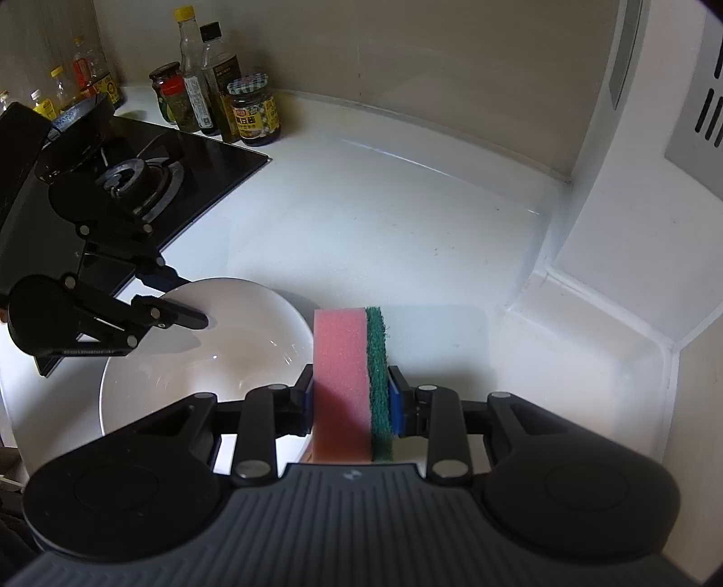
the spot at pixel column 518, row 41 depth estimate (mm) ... 222
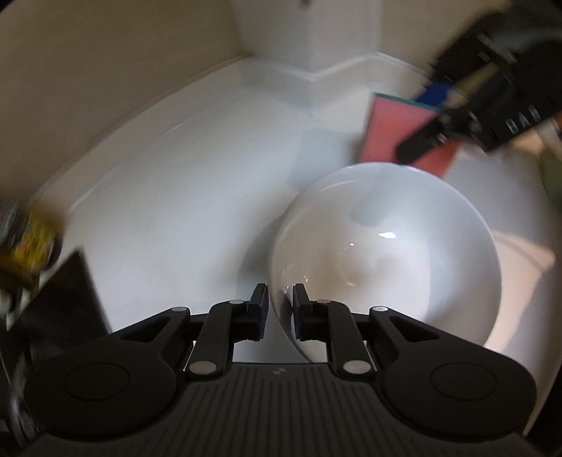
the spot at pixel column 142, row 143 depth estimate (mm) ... 331
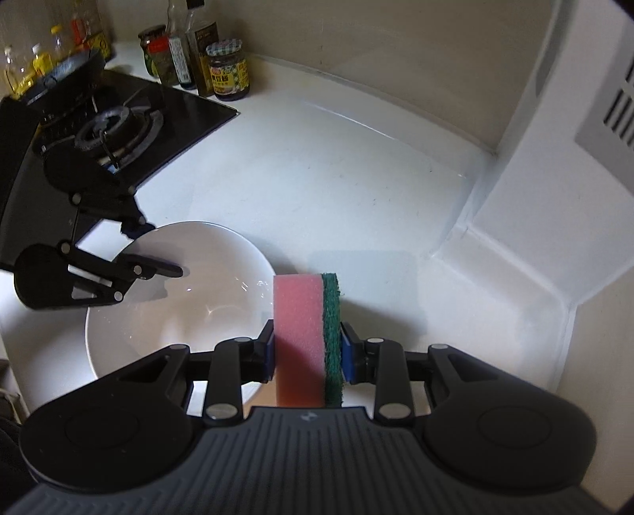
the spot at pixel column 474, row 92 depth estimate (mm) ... 265
